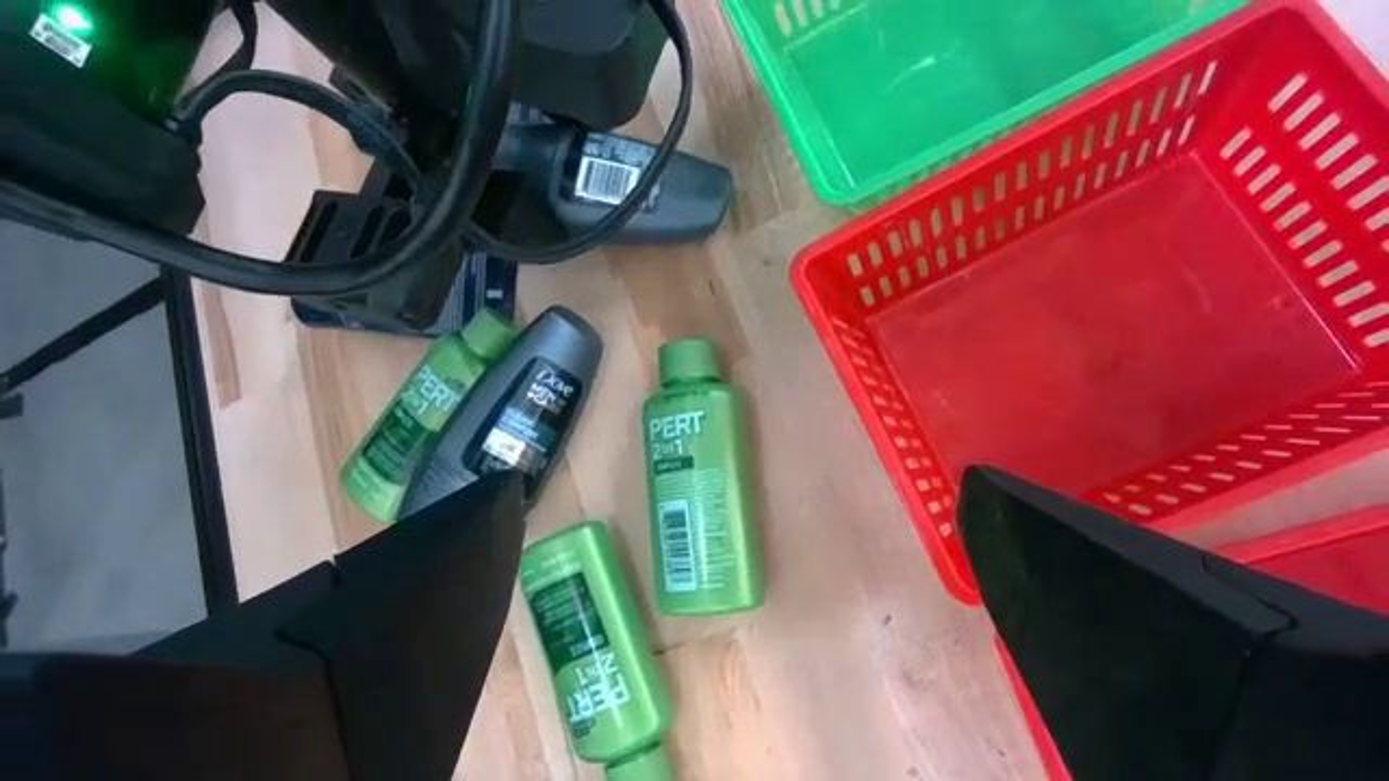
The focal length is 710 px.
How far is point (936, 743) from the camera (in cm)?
23.2
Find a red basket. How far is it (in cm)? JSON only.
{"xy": [1086, 304], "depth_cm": 23.8}
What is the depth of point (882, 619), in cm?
24.4
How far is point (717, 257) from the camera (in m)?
0.287
